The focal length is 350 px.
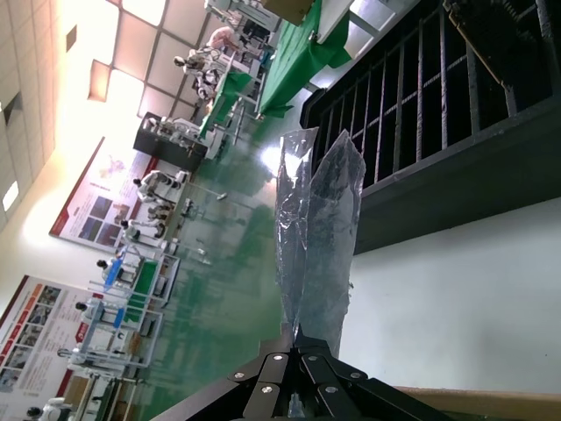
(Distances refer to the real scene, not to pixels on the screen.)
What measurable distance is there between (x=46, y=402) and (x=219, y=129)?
577.6cm

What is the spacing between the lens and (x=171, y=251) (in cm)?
709.1

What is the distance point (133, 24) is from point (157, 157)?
2750 mm

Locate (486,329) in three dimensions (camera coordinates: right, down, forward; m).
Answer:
(0.251, 0.145, 0.410)

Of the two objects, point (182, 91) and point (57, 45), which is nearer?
point (57, 45)

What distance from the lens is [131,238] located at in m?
6.531

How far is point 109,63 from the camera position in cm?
756.3

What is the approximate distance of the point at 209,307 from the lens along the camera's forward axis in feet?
13.656

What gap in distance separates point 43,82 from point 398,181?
291.06 inches

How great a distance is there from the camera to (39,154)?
6.852 m

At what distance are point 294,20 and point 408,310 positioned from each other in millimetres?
1841

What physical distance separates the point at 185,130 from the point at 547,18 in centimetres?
676.8

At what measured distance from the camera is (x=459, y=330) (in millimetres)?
439

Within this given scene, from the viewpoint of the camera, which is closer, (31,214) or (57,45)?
(57,45)

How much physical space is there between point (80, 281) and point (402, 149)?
777.1cm

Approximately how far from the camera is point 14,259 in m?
6.526

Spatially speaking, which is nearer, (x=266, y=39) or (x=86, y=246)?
(x=266, y=39)

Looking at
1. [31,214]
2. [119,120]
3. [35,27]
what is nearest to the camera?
[35,27]

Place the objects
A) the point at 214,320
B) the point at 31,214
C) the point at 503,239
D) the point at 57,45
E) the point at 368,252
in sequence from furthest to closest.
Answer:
the point at 31,214 → the point at 57,45 → the point at 214,320 → the point at 368,252 → the point at 503,239

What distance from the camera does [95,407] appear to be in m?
5.481

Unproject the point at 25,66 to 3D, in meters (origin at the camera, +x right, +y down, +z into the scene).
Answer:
(-3.952, -2.233, 5.326)

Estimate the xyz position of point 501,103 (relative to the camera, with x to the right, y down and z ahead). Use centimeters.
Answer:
(26.4, -12.5, 40.1)

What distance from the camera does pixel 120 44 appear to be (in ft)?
23.878
